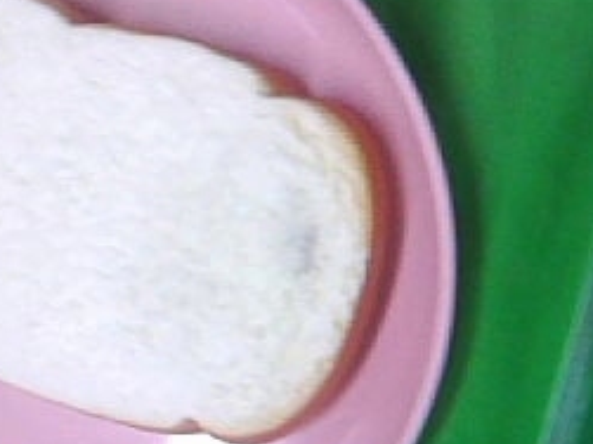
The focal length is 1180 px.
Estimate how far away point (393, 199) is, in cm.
32.5
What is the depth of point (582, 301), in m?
0.338
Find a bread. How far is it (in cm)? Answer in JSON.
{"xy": [126, 234], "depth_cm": 31.6}
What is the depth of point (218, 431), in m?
0.326
